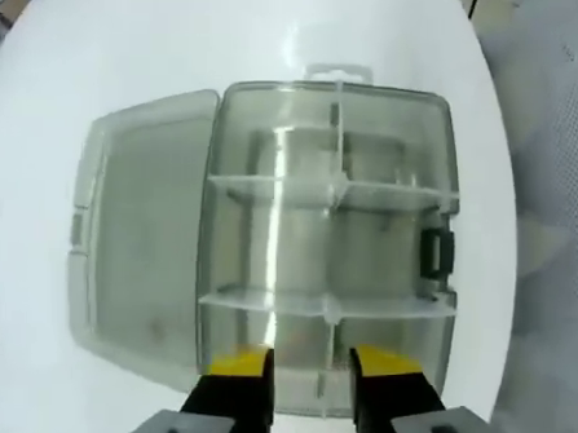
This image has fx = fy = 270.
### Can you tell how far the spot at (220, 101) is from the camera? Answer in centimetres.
13.9 centimetres

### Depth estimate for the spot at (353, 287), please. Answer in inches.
6.1 inches

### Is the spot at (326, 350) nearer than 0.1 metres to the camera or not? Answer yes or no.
No

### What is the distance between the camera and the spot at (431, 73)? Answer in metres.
0.171 metres

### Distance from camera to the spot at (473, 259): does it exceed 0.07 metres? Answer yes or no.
Yes

